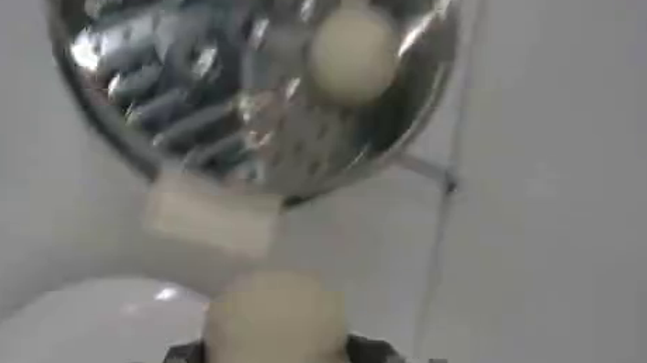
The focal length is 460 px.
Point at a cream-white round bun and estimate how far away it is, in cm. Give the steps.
Location: (353, 55)
Edge pixels: (320, 90), (390, 20)
Span in pixels = sqrt((390 - 320)**2 + (90 - 20)**2) = 99 px
Actual span ~ 8.0 cm
Depth = focal length * actual span / span in pixels = 460 * 8.0 / 99 = 37.2 cm
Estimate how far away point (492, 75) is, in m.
0.620
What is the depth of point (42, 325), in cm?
43.5
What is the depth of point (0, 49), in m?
0.464
